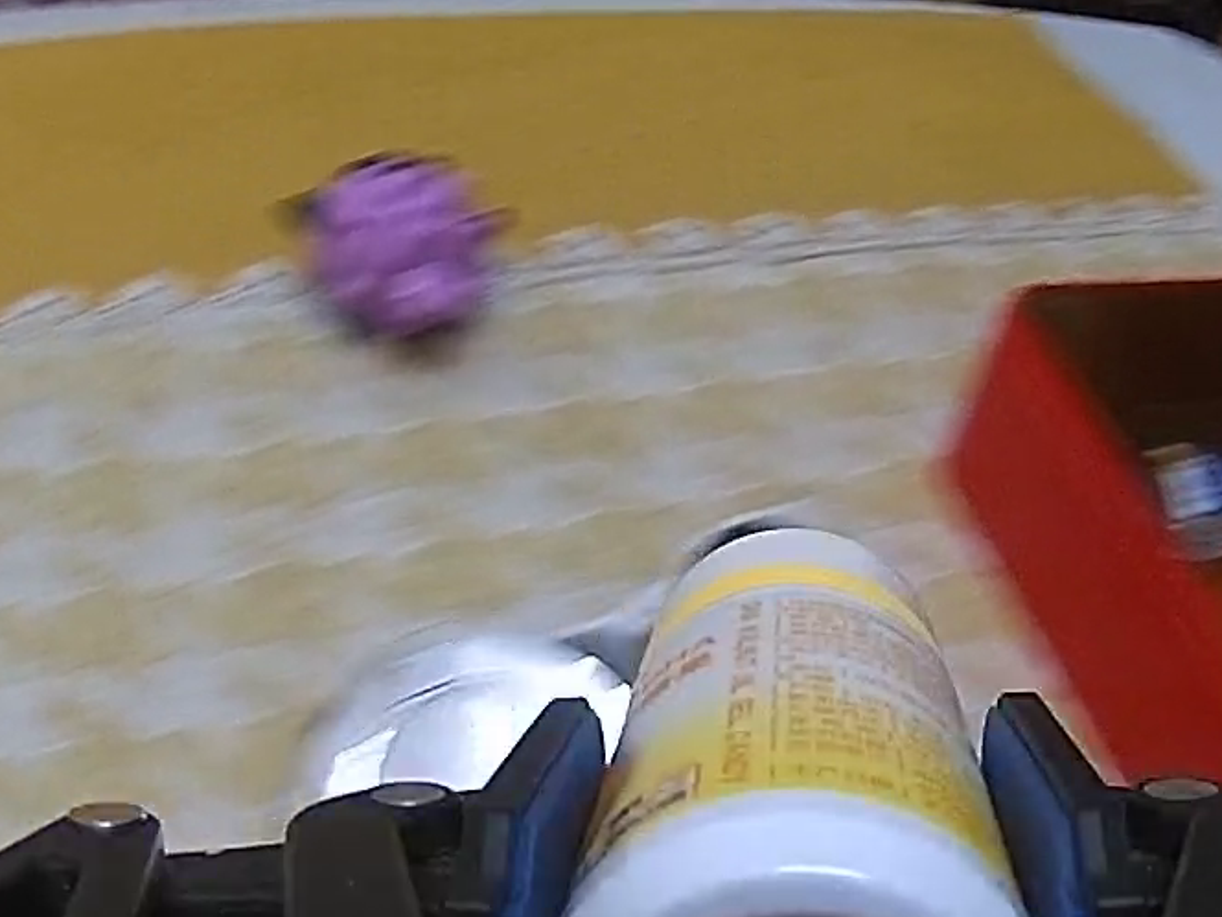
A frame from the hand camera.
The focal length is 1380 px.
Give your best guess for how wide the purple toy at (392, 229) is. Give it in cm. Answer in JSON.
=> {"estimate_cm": 5.4}
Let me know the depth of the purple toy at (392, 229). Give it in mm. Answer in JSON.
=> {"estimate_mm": 375}
